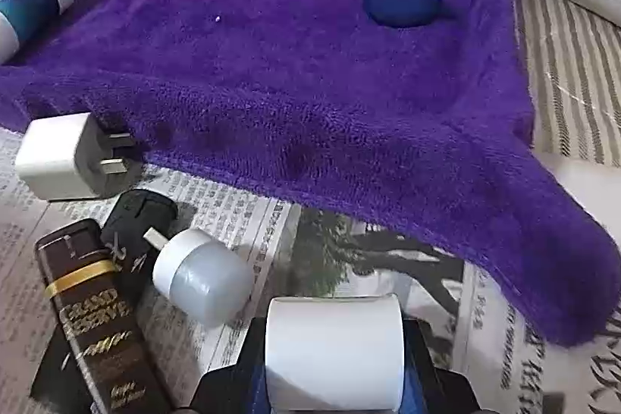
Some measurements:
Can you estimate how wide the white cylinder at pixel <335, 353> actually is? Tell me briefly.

It measures about 3.1 cm.

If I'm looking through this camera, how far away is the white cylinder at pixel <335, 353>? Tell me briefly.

Its depth is about 10.2 cm.

